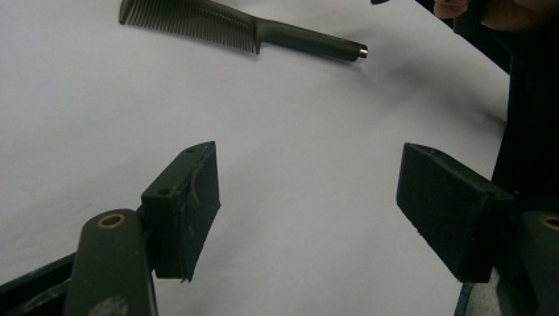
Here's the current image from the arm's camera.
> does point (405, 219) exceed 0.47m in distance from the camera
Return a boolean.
False
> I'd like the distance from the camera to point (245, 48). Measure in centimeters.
24
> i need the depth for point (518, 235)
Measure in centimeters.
7
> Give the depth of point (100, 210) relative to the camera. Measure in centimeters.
13
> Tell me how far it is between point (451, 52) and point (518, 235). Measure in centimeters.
45
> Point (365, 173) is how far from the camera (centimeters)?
22
